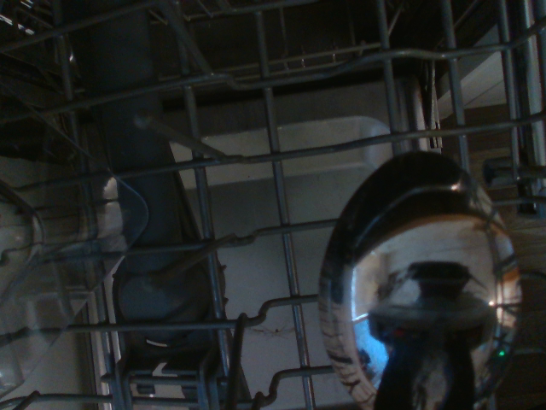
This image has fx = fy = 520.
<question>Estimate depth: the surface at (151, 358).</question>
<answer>8.7 inches, roughly.</answer>
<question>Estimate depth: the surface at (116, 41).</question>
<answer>8.0 inches, roughly.</answer>
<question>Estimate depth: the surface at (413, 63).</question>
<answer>20.3 inches, roughly.</answer>
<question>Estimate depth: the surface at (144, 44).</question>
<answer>8.2 inches, roughly.</answer>
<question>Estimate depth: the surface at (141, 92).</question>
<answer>7.9 inches, roughly.</answer>
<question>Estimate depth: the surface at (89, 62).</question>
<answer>8.3 inches, roughly.</answer>
